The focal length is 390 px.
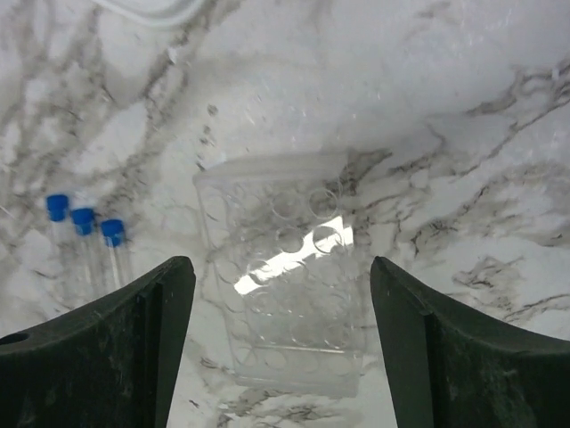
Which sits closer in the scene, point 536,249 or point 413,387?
point 413,387

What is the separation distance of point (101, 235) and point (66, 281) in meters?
0.06

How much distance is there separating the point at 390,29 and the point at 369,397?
0.732ft

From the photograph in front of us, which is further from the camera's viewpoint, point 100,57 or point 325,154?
point 100,57

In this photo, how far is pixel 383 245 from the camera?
0.22 meters

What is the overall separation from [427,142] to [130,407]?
0.554 ft

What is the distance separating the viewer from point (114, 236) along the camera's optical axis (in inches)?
10.34

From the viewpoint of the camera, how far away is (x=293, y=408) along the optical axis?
11.00 inches

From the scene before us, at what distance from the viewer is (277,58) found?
0.20 meters

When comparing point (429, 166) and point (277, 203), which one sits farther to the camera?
point (277, 203)

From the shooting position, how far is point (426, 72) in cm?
18.2

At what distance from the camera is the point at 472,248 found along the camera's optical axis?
20.3 cm

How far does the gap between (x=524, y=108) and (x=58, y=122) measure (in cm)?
27.1

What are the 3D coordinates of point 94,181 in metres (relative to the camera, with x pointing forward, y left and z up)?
(0.262, 0.128, 0.022)

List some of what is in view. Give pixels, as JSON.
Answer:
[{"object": "clear plastic rack", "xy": [293, 267]}]

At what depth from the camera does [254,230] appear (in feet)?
0.78

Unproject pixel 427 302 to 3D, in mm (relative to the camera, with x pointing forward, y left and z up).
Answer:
(96, -36, -22)

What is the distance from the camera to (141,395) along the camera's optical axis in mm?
100
